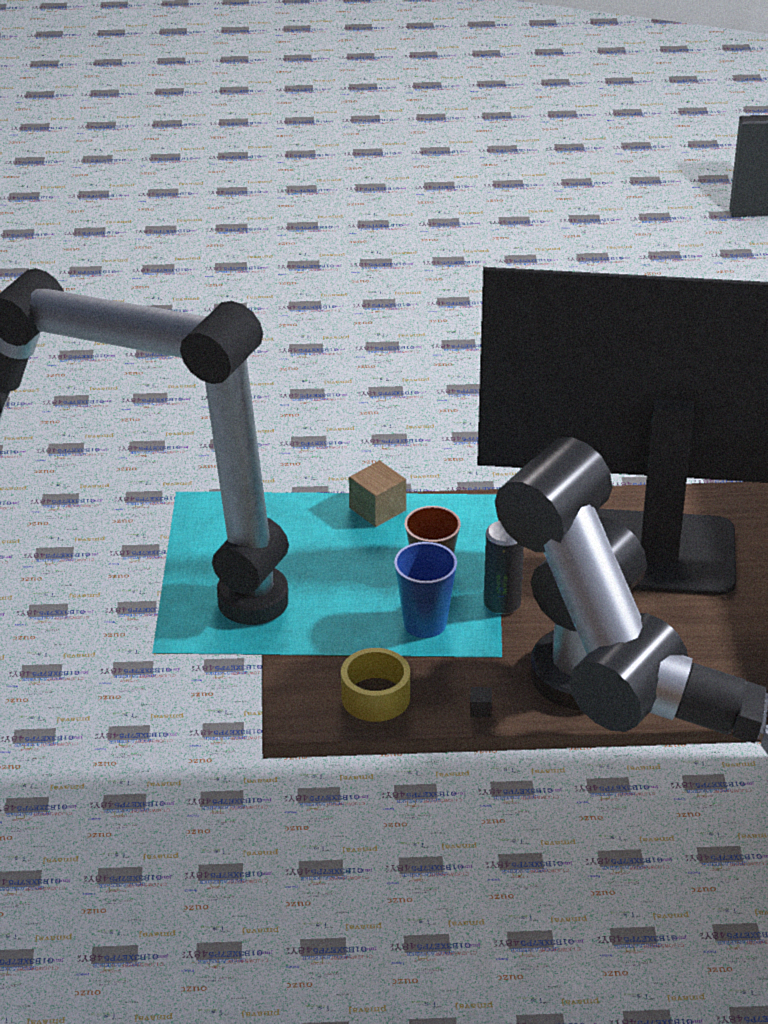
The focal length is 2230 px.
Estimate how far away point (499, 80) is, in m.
5.584
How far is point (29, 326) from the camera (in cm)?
302.3
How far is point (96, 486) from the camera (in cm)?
433.0
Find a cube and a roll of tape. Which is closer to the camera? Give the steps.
Cube: at (377, 493), depth ≈ 324.2 cm
Roll of tape: at (375, 700), depth ≈ 294.2 cm
Comparison: 294.2 < 324.2
Closer: roll of tape
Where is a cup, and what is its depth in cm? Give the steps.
Location: (425, 587)
Endpoints: (426, 542), (426, 637)
Apparent span = 637 - 542 = 95 px
Physical span ≈ 13.1 cm
Distance = focal length * physical span / apparent span = 2230 * 13.1 / 95 = 307.5 cm
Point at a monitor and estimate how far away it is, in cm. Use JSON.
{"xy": [633, 396], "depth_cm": 305.5}
